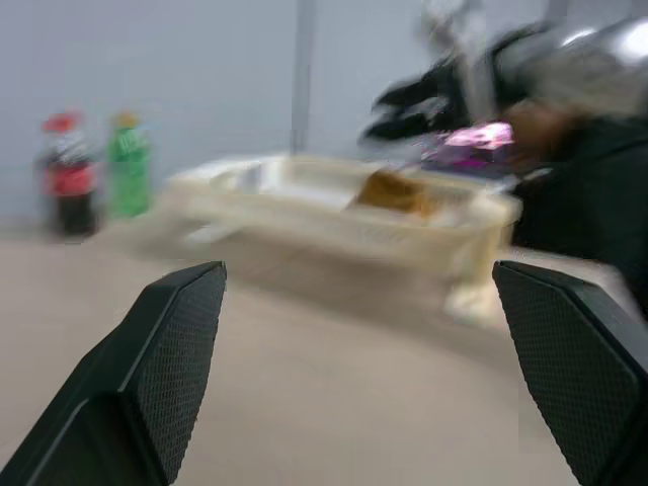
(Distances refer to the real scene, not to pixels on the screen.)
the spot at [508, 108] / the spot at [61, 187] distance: 51.5 cm
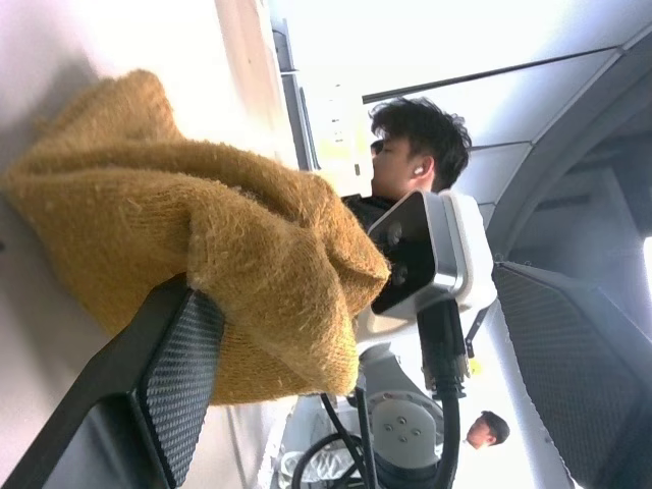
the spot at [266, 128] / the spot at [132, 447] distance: 39.8 cm
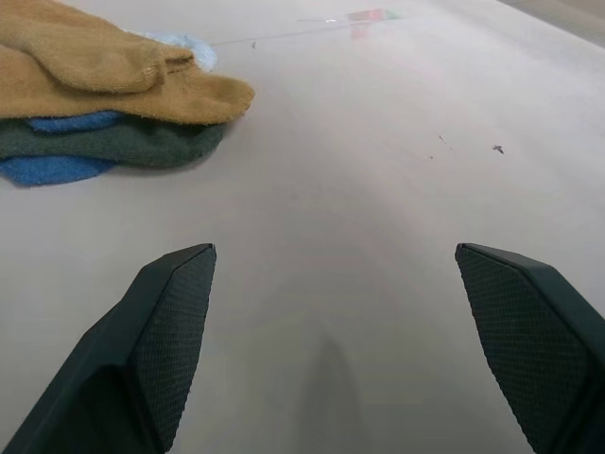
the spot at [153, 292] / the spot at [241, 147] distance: 16.3 cm
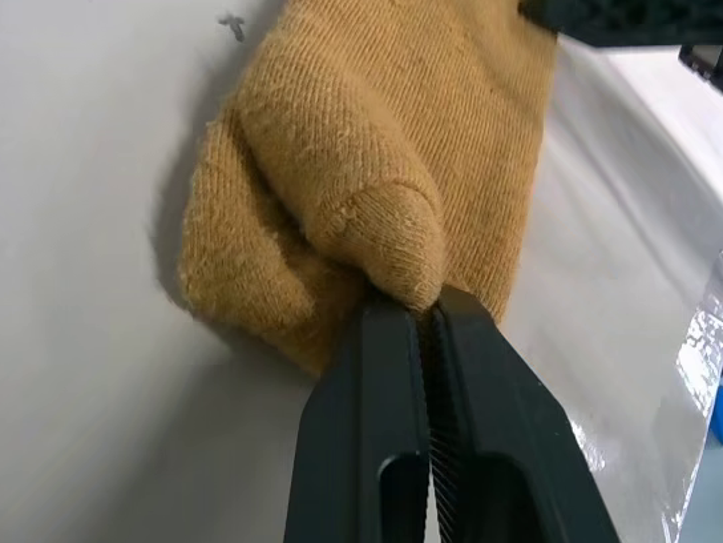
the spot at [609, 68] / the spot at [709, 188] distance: 8.5 cm
